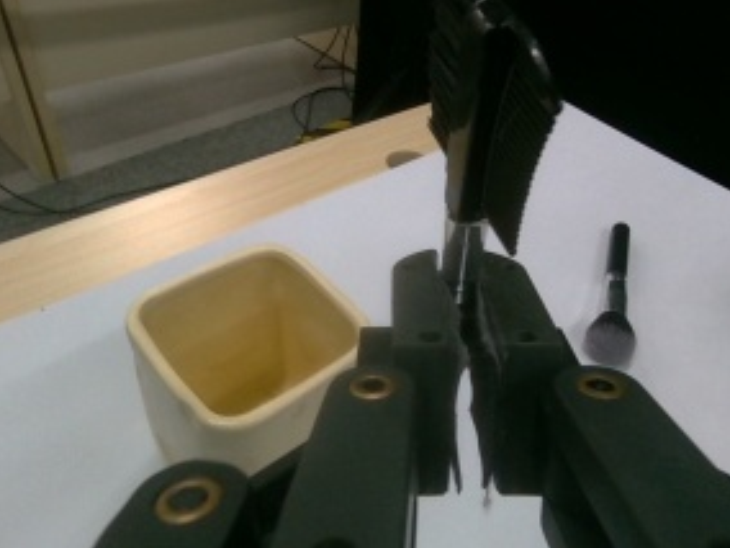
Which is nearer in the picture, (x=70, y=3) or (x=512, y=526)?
(x=512, y=526)

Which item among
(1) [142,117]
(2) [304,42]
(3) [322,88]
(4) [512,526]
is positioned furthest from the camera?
(3) [322,88]

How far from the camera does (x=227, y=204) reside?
490 mm

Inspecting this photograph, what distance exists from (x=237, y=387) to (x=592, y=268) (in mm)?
303

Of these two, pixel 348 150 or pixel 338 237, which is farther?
pixel 348 150

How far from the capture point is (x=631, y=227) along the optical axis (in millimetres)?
504

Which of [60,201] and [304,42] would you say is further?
[304,42]

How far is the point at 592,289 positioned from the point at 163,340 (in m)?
0.327

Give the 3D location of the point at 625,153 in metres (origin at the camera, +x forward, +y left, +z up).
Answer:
(0.605, -0.293, 0.136)

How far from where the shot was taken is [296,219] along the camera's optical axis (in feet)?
1.490

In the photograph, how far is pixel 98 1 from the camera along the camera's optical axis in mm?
1305

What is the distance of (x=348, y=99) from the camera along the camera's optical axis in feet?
6.746

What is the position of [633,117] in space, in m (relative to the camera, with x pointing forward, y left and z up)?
(1.095, -0.548, 0.320)

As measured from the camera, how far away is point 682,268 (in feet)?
1.532

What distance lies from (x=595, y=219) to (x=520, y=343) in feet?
1.554

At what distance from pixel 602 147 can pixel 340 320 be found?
0.476 m

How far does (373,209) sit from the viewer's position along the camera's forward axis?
18.79 inches

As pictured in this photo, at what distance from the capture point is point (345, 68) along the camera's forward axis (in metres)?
2.073

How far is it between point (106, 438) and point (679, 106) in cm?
108.4

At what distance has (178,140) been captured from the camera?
1717 millimetres

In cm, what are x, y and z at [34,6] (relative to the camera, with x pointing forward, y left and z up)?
(122.2, 70.5, 57.3)

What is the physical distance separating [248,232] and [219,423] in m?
0.256

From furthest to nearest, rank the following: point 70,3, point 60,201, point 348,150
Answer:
point 60,201
point 70,3
point 348,150
